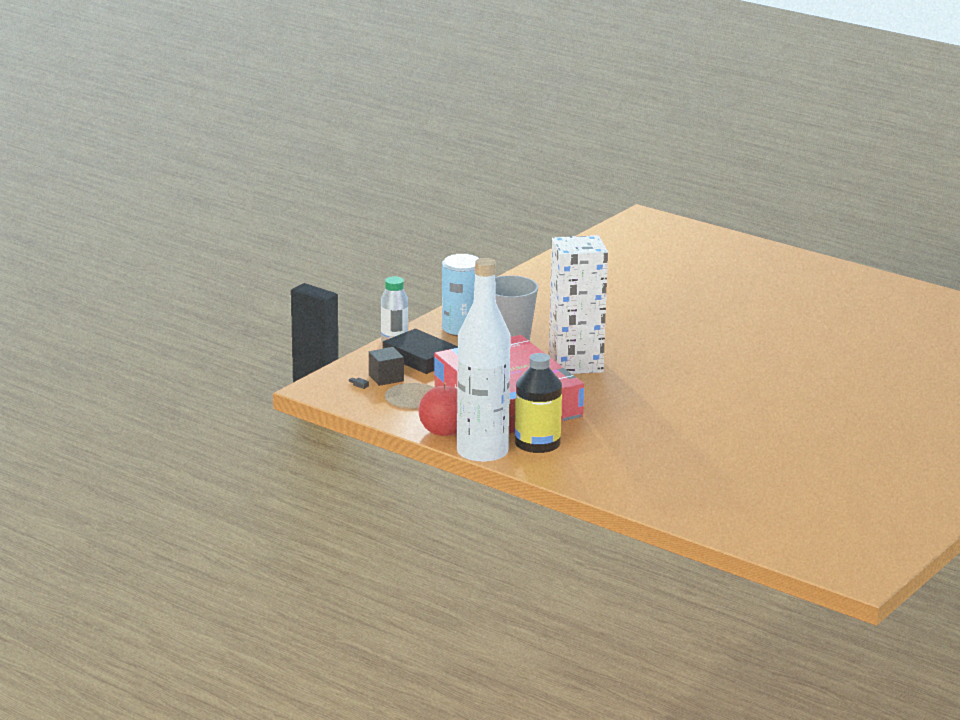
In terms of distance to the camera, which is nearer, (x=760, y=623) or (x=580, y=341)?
(x=580, y=341)

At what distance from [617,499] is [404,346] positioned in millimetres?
557

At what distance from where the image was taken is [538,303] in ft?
13.057

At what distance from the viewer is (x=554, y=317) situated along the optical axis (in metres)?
3.715

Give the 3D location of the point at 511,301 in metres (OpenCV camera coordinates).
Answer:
(0.050, -0.093, 3.743)

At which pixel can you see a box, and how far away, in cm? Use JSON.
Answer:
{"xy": [418, 349], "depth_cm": 374.4}

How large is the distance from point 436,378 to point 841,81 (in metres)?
4.188

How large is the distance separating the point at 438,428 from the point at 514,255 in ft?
9.007

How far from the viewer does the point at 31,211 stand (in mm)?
6453

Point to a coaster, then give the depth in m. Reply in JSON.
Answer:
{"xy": [407, 395], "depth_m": 3.641}

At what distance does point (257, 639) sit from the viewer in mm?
4466

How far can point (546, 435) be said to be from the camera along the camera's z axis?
3.469 metres

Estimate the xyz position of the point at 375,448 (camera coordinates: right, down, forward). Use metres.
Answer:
(-0.230, 0.195, 5.190)

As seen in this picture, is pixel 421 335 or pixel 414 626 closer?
pixel 421 335

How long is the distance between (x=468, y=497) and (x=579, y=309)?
137.1cm

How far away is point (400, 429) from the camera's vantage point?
354.4 centimetres

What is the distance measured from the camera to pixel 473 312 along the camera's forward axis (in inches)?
133.09

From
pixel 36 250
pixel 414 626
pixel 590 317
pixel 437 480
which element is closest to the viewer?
pixel 590 317

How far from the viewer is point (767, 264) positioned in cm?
414.7
